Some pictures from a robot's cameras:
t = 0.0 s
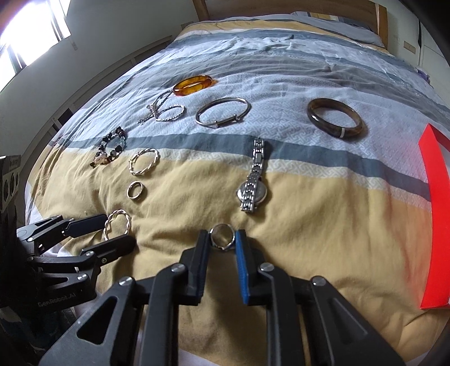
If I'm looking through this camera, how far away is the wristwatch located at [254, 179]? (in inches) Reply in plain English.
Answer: The range from the camera to the wristwatch located at [254, 179] is 5.3 inches.
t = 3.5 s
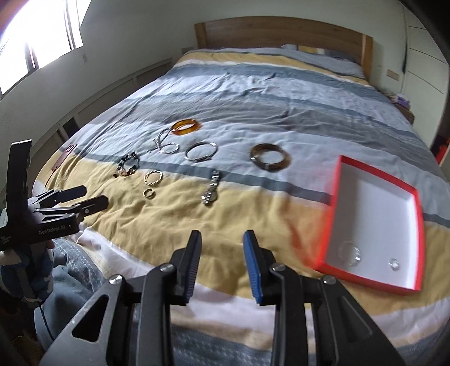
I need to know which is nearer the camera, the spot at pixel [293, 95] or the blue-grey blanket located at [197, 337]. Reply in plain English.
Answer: Of the spot at pixel [293, 95] and the blue-grey blanket located at [197, 337], the one in front from the camera's view is the blue-grey blanket located at [197, 337].
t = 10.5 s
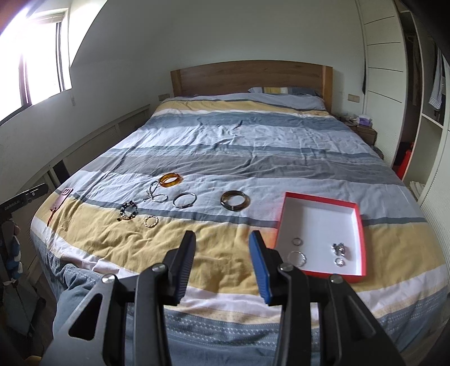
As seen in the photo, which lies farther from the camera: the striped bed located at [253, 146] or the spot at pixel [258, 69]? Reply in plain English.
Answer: Between the striped bed located at [253, 146] and the spot at pixel [258, 69], the more distant from the lens is the spot at pixel [258, 69].
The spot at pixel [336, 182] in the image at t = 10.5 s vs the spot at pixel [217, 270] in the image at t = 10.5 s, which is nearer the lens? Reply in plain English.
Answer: Between the spot at pixel [336, 182] in the image at t = 10.5 s and the spot at pixel [217, 270] in the image at t = 10.5 s, the one more in the foreground is the spot at pixel [217, 270] in the image at t = 10.5 s.
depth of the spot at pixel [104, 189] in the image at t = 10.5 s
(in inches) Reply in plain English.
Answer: The camera's distance to the spot at pixel [104, 189] in the image at t = 10.5 s comes out to 22.4 inches.
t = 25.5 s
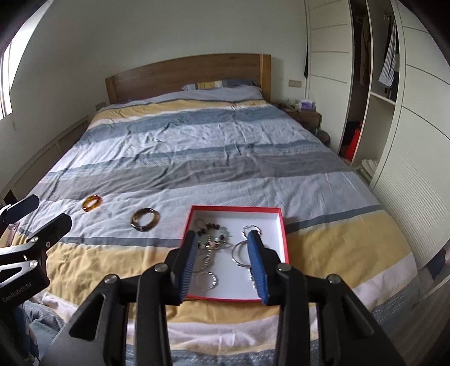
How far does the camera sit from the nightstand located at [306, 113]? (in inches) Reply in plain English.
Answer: From where the picture was taken, the nightstand located at [306, 113] is about 59.1 inches away.
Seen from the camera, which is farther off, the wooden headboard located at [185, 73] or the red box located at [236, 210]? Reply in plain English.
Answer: Of the pair the wooden headboard located at [185, 73] and the red box located at [236, 210], the one farther out is the wooden headboard.
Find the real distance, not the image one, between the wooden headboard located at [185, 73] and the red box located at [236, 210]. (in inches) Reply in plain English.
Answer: In the real scene, the wooden headboard located at [185, 73] and the red box located at [236, 210] are separated by 67.1 inches, point to point.
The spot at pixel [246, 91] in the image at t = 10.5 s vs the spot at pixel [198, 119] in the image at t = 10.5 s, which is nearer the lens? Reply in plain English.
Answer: Looking at the spot at pixel [246, 91] in the image at t = 10.5 s and the spot at pixel [198, 119] in the image at t = 10.5 s, what sits nearer the lens is the spot at pixel [198, 119] in the image at t = 10.5 s.
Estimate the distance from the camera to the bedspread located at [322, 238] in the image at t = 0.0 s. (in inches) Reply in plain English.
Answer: Seen from the camera, the bedspread located at [322, 238] in the image at t = 0.0 s lies at a depth of 3.9 inches.
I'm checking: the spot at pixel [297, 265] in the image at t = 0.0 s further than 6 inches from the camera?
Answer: no
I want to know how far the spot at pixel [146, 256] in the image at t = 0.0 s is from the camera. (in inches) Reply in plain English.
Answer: The spot at pixel [146, 256] in the image at t = 0.0 s appears at a camera distance of 4.5 inches.
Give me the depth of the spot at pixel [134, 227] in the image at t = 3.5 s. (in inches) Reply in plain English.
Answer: The spot at pixel [134, 227] in the image at t = 3.5 s has a depth from the camera of 9.7 inches.
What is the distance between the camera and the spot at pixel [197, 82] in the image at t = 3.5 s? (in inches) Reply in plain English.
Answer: Along the camera's viewing axis, the spot at pixel [197, 82] in the image at t = 3.5 s is 30.0 inches out.
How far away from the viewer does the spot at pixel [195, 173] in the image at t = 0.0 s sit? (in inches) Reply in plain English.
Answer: The z-distance from the camera to the spot at pixel [195, 173] in the image at t = 0.0 s is 6.0 inches.
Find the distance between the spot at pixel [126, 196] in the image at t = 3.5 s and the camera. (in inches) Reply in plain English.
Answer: From the lens, the spot at pixel [126, 196] in the image at t = 3.5 s is about 11.7 inches away.
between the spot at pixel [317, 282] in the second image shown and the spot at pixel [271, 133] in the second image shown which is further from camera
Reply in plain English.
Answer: As for the spot at pixel [317, 282] in the second image shown and the spot at pixel [271, 133] in the second image shown, the farther away is the spot at pixel [271, 133] in the second image shown.
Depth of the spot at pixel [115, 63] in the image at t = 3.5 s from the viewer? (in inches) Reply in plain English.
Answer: The camera's distance to the spot at pixel [115, 63] in the image at t = 3.5 s comes out to 41.7 inches.
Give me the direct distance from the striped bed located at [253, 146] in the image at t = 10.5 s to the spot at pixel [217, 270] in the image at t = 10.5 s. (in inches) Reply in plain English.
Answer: Taking depth into account, the striped bed located at [253, 146] in the image at t = 10.5 s and the spot at pixel [217, 270] in the image at t = 10.5 s are 22.8 inches apart.
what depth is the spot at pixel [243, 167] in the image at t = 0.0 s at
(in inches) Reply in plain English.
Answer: From the lens, the spot at pixel [243, 167] in the image at t = 0.0 s is about 5.8 inches away.
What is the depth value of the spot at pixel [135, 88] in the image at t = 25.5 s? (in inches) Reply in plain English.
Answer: The depth at the spot at pixel [135, 88] in the image at t = 25.5 s is 58.8 inches.
